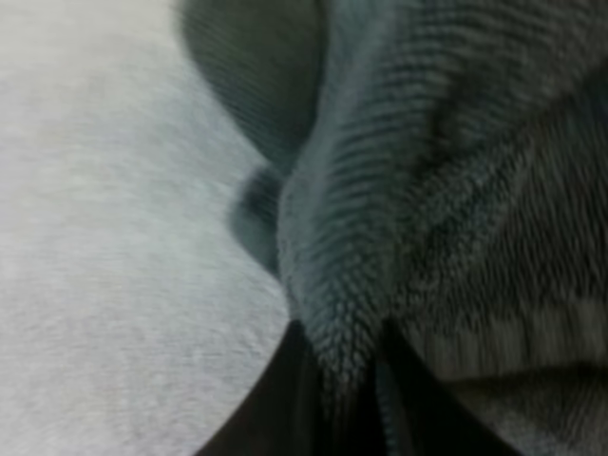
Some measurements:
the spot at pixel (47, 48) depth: 27.3 centimeters.
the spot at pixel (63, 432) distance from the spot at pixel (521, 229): 20.4 centimeters.
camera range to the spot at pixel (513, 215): 17.2 centimeters.
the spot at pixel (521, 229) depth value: 17.3 centimeters.
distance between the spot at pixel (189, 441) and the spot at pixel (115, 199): 10.4 centimeters.
